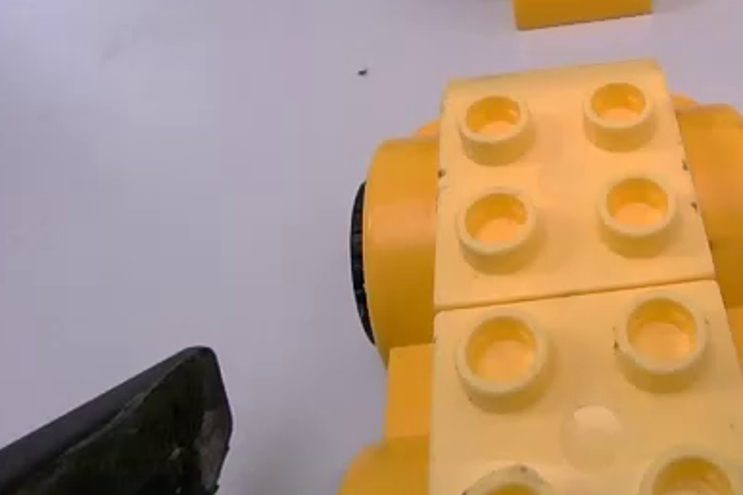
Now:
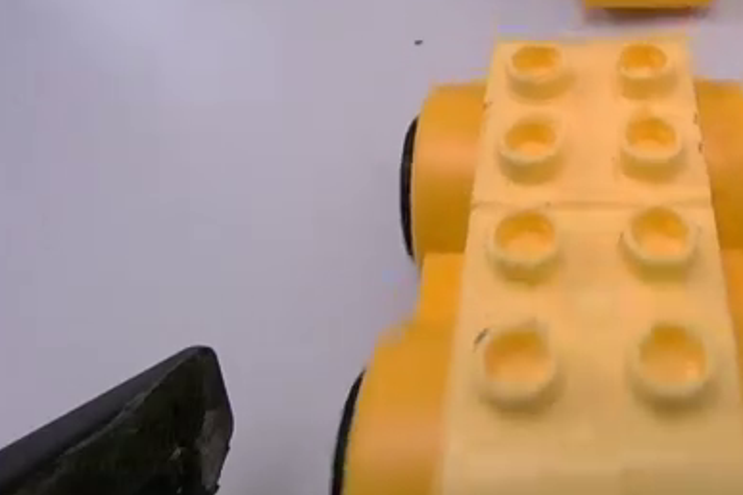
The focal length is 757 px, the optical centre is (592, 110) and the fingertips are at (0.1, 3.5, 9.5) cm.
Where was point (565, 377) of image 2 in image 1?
out of view
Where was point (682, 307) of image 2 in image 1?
[698, 426]
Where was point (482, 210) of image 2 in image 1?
[448, 314]
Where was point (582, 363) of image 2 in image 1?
out of view
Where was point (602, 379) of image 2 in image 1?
out of view
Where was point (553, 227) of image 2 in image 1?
[534, 333]
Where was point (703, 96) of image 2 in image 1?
[687, 130]
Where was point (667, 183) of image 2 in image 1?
[661, 256]
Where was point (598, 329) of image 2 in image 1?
[601, 465]
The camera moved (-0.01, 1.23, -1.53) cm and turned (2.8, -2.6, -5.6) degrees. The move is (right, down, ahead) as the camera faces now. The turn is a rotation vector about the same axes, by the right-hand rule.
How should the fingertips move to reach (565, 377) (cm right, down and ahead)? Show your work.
Match in image 1: out of view, so can't triangulate
Estimated depth ≈ 8.0 cm
Right of the camera = (x − centre x) × depth ÷ focal length = (565 − 592) × 8.0 ÷ 757 = -0.3 cm
Down from the camera = (y − centre y) × depth ÷ focal length = (377 − 110) × 8.0 ÷ 757 = 2.8 cm
Offset = (right, down, depth) − fingertips = (-0.3, 2.8, 8.0) − (0.1, 3.5, 9.5) = (-0.4, -0.7, -1.5) cm
Between the fingers? maybe
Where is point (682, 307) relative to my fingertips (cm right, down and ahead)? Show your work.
Match in image 1: (698, 426)
Lens distortion: small
With the camera's turn undone = (698, 426) rotated by (-2.8, 2.6, 5.6) degrees = (702, 483)
Disparity in y = 483 − 307 = 176 px
Pixels from centre = 483 − 110 = 373 px
Depth = (focal length × move down − pixels from centre × move ahead) ÷ disparity = (757 × 1.23 − 373 × (-1.53)) ÷ 176 = (931.11 − (-570.69)) ÷ 176 = 1501.8 ÷ 176 = 8.5 cm
Right of the camera = (x − centre x) × depth ÷ focal length = (682 − 592) × 8.5 ÷ 757 = 1.0 cm
Down from the camera = (y − centre y) × depth ÷ focal length = (307 − 110) × 8.5 ÷ 757 = 2.2 cm
Offset = (right, down, depth) − fingertips = (1.0, 2.2, 8.5) − (0.1, 3.5, 9.5) = (0.9, -1.3, -1.0) cm
Between the fingers? maybe
